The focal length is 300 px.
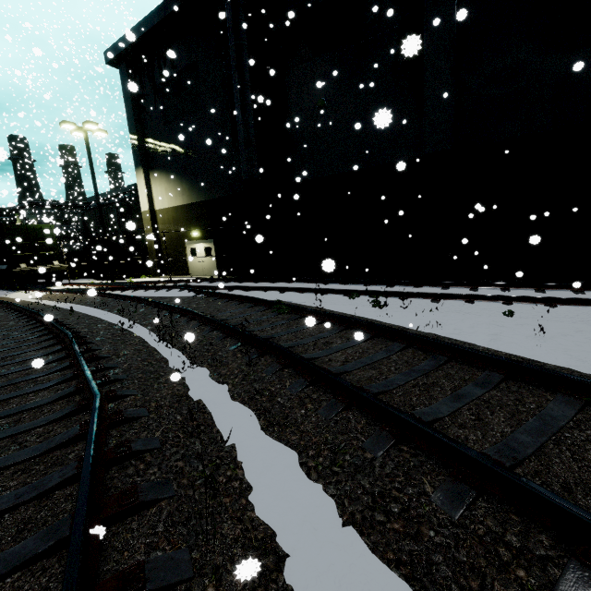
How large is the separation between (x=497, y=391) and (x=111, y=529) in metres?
4.19

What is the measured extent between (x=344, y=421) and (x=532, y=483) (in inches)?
65.0

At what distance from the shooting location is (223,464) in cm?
289

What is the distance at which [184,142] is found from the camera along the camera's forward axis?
19.2 m

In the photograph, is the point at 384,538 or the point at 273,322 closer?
the point at 384,538

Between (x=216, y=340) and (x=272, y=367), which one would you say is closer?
(x=272, y=367)

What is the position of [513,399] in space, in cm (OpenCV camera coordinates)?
(258, 123, 350)

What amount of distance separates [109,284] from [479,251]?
19162 millimetres

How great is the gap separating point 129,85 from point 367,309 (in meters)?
7.38

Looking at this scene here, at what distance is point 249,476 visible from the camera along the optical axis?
275cm

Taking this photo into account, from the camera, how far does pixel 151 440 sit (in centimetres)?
315

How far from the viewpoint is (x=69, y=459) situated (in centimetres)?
302

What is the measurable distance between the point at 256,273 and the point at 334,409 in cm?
1442

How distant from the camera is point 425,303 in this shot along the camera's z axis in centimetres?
843

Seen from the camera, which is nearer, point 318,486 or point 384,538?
point 384,538

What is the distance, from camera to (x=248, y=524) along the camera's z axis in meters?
2.25

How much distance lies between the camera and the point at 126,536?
215cm

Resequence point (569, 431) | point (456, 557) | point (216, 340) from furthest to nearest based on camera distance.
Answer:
point (216, 340), point (569, 431), point (456, 557)

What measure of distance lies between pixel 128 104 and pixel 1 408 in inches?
934

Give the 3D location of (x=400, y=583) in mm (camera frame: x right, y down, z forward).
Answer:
(647, 1776, 1824)

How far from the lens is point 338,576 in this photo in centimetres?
188

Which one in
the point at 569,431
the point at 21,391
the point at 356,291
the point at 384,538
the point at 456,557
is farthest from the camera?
the point at 356,291

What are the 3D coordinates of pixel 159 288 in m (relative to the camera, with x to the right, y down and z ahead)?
(-6.41, -0.33, 13.90)
